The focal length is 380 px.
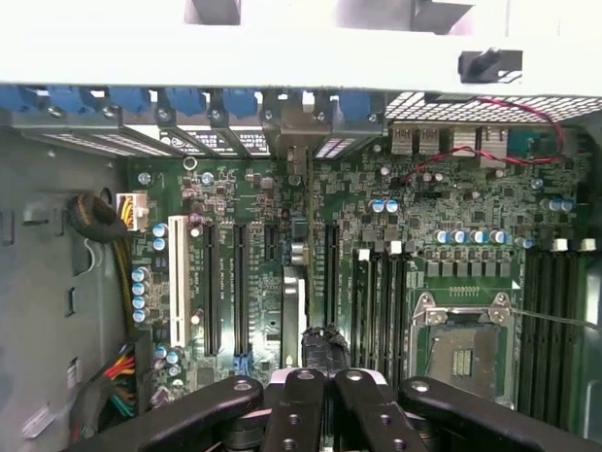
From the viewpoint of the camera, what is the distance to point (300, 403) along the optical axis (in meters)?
0.092

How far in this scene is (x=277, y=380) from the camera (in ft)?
0.360

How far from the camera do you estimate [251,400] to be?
0.095 m

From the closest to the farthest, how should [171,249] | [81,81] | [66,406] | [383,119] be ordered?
[81,81] → [383,119] → [66,406] → [171,249]

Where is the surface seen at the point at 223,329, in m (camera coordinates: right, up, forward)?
(-0.053, -0.071, 0.264)

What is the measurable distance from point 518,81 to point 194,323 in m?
0.226

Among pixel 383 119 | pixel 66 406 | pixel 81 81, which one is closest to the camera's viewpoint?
pixel 81 81

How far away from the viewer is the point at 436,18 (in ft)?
0.831

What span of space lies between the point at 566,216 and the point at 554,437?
24.1 cm

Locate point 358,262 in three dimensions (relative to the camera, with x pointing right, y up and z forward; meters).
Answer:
(0.039, -0.025, 0.258)

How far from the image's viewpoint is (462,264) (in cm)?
26.3

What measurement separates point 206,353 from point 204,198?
0.347ft

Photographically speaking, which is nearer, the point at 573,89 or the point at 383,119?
the point at 573,89

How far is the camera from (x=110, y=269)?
0.245 metres

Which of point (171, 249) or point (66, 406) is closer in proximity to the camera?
point (66, 406)

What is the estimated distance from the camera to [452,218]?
26.6 cm

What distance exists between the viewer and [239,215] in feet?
0.853

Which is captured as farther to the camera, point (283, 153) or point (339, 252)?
point (339, 252)

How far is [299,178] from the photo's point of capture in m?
0.260

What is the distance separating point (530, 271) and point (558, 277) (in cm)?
2.2

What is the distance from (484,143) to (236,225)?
6.56 inches

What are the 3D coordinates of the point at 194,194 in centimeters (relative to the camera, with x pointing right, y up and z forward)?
(-7.1, 2.1, 25.7)
